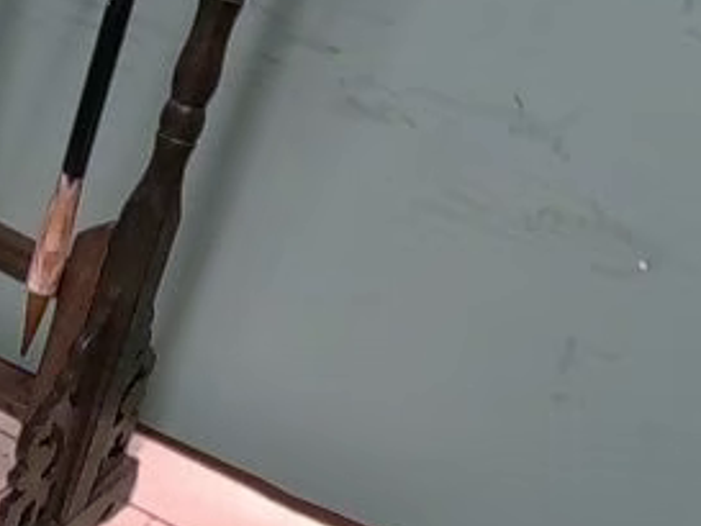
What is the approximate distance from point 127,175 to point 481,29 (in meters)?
0.158

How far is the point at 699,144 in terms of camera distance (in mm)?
389

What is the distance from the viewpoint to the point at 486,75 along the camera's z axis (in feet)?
1.314

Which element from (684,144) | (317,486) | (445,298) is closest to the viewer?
(684,144)

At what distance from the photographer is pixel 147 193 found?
0.296 m

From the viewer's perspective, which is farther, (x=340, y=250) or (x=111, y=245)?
(x=340, y=250)

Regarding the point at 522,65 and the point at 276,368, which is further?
the point at 276,368

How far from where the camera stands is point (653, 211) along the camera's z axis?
39.6 cm

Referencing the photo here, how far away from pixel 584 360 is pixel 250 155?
16.0 cm

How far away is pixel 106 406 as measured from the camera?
31.8 cm

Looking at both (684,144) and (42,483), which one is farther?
(684,144)

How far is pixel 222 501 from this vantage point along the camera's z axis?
414 mm

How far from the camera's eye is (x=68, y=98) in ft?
1.422

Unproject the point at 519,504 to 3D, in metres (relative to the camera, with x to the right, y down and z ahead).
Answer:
(0.073, 0.105, 0.433)

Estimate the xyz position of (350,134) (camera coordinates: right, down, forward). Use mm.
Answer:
(0, -51, 415)

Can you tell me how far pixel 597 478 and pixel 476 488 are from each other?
51mm

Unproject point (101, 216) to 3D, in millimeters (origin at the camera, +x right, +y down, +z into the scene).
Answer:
(-109, -20, 440)

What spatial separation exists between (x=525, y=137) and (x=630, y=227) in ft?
0.175

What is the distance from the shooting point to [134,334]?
12.38 inches

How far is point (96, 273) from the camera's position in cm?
30.5

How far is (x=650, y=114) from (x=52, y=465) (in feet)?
0.822

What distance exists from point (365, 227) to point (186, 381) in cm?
10.9

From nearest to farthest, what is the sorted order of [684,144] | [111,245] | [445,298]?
[111,245] → [684,144] → [445,298]
